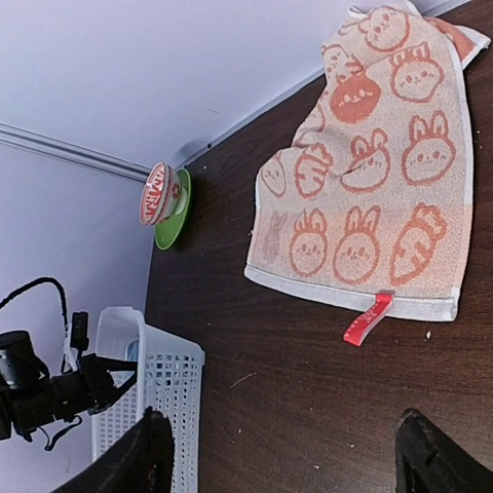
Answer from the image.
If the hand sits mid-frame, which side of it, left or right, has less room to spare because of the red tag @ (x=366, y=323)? Right
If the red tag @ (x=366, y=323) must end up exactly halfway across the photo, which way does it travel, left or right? Left
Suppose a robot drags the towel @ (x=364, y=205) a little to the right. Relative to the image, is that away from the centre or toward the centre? Away from the centre
